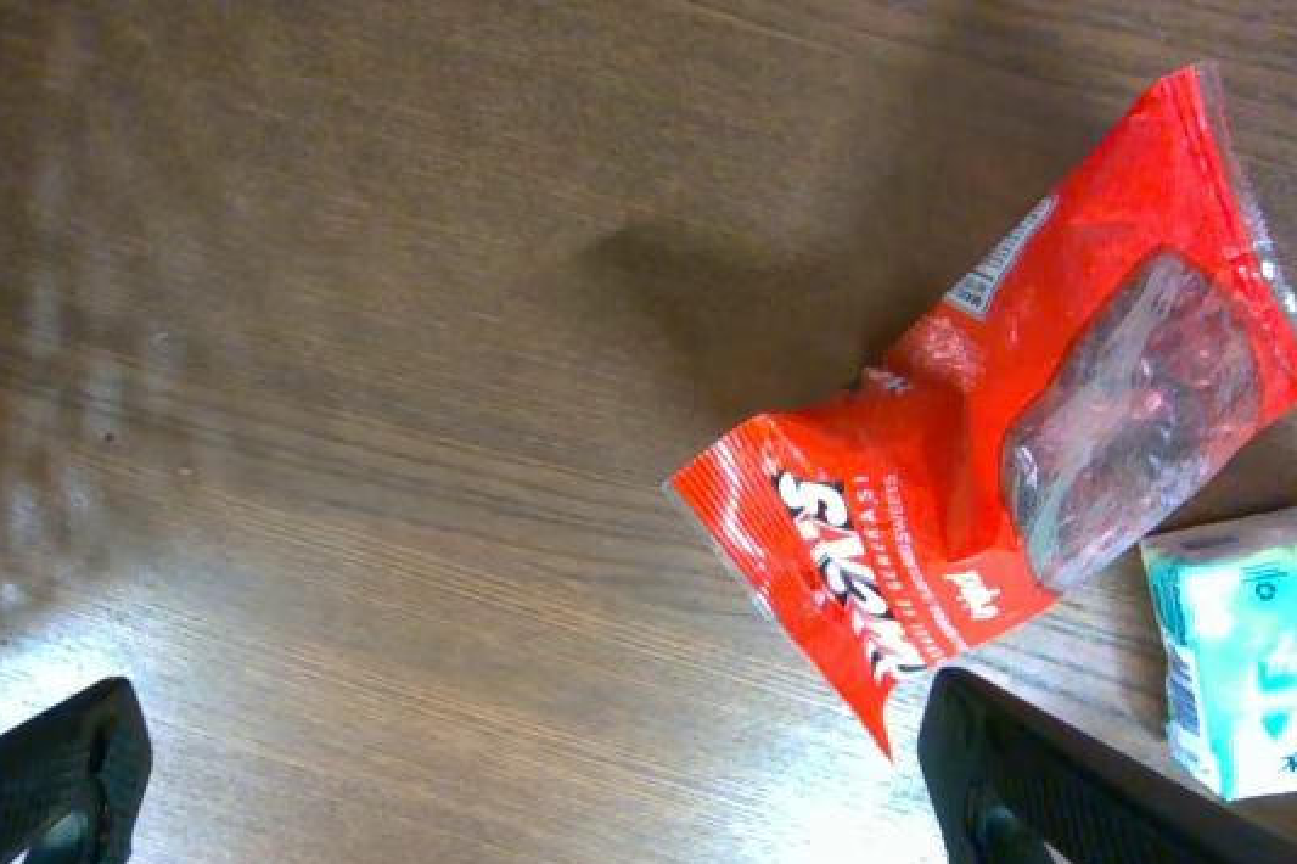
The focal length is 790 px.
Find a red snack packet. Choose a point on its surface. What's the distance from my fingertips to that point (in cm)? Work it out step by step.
Where the fingertips would meet: pixel (532, 720), depth: about 9.5 cm
Red snack packet: pixel (913, 507), depth: about 18.6 cm
Forward = object depth - fingertip depth = 18.6 - 9.5 = 9.1 cm
Right of the fingertips: about 8.9 cm
Down from the fingertips: about -1.8 cm
Distance = sqrt(forward^2 + right^2 + down^2) = sqrt(9.1^2 + 8.9^2 + (-1.8)^2) = 12.9 cm
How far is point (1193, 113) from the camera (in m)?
0.167
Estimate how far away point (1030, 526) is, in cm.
18.4
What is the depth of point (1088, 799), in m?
0.069
